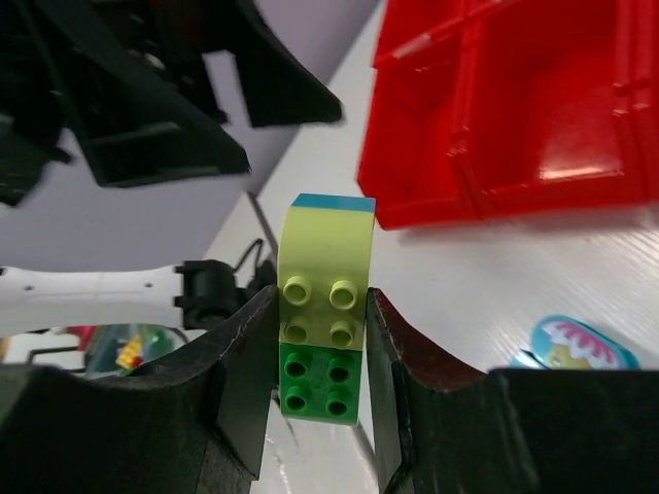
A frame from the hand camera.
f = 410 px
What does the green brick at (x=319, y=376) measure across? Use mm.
roughly 30 mm
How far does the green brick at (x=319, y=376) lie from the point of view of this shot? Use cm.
roughly 15.5 cm
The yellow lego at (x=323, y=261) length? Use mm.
roughly 58 mm
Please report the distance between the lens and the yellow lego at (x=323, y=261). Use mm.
roughly 141 mm
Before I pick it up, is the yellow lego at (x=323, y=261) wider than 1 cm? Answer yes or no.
yes
